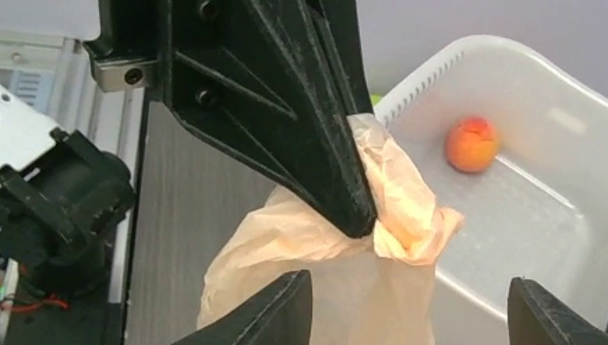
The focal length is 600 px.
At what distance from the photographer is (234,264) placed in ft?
0.673

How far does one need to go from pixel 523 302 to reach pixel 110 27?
151 mm

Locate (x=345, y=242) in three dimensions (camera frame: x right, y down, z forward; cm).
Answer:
(1.3, 2.1, 18.3)

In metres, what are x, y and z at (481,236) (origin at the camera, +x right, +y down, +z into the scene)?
(0.202, 0.072, 0.660)

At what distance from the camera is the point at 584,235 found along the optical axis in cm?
67.3

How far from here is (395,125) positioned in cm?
57.8

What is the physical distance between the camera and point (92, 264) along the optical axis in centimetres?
51.9

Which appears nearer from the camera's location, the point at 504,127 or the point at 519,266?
the point at 519,266

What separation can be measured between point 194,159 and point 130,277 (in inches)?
6.02

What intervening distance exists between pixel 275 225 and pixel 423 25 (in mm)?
617

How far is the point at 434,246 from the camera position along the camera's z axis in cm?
16.6

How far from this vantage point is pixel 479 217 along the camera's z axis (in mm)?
679

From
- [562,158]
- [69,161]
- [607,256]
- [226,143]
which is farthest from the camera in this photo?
[562,158]

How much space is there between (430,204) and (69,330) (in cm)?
43.4

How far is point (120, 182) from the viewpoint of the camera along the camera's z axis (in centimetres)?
47.9

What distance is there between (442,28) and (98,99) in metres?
0.410

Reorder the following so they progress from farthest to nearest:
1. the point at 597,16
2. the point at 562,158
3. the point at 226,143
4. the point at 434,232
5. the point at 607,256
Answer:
1. the point at 597,16
2. the point at 562,158
3. the point at 607,256
4. the point at 226,143
5. the point at 434,232

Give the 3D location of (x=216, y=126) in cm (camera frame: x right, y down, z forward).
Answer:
(-2.7, -1.5, 20.5)

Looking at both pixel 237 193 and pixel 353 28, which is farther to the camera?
pixel 237 193

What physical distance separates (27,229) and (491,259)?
0.441m

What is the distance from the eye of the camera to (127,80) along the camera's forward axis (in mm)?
209

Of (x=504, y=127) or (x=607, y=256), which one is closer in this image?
(x=607, y=256)

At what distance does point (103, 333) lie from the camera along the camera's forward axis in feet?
1.726
